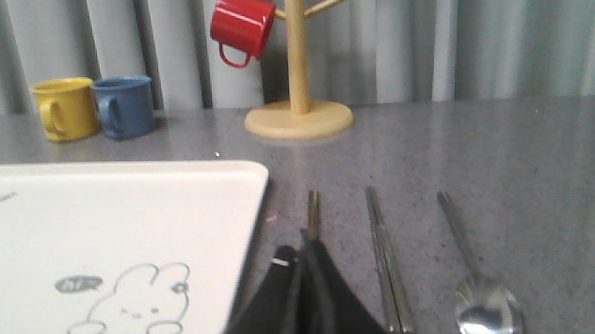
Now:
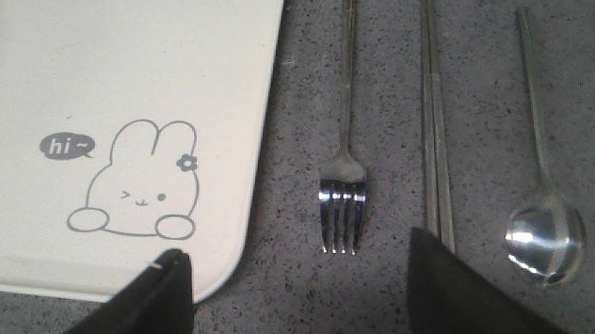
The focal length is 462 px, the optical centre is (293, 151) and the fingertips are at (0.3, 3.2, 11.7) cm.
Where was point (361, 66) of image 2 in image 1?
[324, 227]
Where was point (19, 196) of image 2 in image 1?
[29, 317]
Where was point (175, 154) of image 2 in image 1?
[170, 283]
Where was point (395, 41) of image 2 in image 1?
[350, 213]
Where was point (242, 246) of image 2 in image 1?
out of view
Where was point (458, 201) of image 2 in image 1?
[413, 300]
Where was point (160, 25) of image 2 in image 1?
[166, 213]
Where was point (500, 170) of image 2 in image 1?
[443, 279]
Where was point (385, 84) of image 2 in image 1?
[344, 235]
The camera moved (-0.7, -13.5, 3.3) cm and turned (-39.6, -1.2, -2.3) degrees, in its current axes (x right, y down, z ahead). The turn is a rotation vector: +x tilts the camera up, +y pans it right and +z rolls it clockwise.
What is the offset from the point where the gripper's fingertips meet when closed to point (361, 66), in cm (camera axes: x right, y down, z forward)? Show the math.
In image 1: (324, 227)
Lens distortion: small
With the camera's turn undone = (324, 227) rotated by (39.6, 1.2, 2.3) degrees = (343, -117)
Parallax in y = -117 - 66 = -183 px
Pixels from centre = -117 - 151 = -268 px
Depth = (focal length * move down - pixels from centre * move ahead) / parallax = (462 * (-13.5) - (-268) * 3.3) / (-183) = (-6237 - (-884.4)) / (-183) = -5352.6 / (-183) = 29.2 cm
Right of the camera = (x - centre x) * depth / focal length = (361 - 293) * 29.2 / 462 = 4.3 cm
Down from the camera = (y - centre y) * depth / focal length = (66 - 151) * 29.2 / 462 = -5.4 cm
Offset = (right, down, depth) - fingertips = (4.3, -5.4, 29.2) - (0.3, 3.2, 11.7) = (4.0, -8.6, 17.5) cm
Between the fingers? no
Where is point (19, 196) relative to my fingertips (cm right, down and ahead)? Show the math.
In image 1: (29, 317)
Lens distortion: small
With the camera's turn undone = (29, 317) rotated by (39.6, 1.2, 2.3) degrees = (40, -27)
Parallax in y = -27 - 196 = -223 px
Pixels from centre = -27 - 151 = -178 px
Depth = (focal length * move down - pixels from centre * move ahead) / parallax = (462 * (-13.5) - (-178) * 3.3) / (-223) = (-6237 - (-587.4)) / (-223) = -5649.6 / (-223) = 25.3 cm
Right of the camera ~ -14.8 cm
Down from the camera ~ 2.4 cm
Offset = (right, down, depth) - fingertips = (-14.8, 2.4, 25.3) - (0.3, 3.2, 11.7) = (-15.1, -0.8, 13.6) cm
Between the fingers? no
